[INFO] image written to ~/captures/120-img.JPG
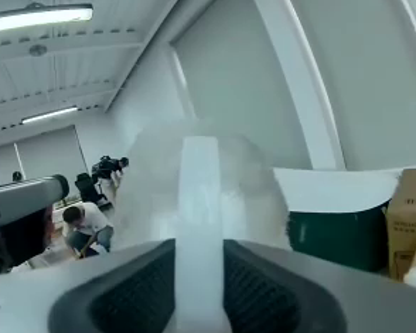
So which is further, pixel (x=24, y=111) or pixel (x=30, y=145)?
pixel (x=30, y=145)
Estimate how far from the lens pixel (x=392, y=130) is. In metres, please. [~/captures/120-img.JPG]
1.19m
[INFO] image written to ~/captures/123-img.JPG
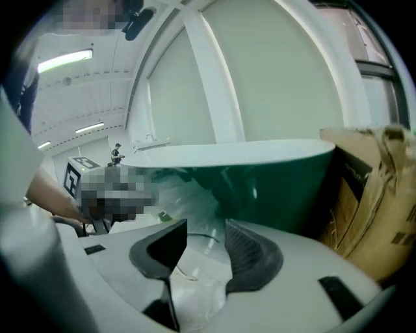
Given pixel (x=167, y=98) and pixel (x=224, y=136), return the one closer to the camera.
pixel (x=224, y=136)
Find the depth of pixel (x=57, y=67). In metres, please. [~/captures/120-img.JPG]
2.54m
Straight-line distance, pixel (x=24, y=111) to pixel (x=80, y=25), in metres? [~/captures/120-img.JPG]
2.42m
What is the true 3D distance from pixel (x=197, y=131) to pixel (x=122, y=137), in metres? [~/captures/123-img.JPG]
4.55m
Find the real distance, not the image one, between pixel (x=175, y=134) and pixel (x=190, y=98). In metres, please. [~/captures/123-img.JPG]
0.58m
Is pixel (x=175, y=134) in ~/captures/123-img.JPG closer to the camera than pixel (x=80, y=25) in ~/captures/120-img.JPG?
yep
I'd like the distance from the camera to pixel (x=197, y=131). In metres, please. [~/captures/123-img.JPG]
1.11m
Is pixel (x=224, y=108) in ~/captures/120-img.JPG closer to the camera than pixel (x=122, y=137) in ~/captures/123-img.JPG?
yep
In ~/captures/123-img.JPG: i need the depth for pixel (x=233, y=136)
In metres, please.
0.73m
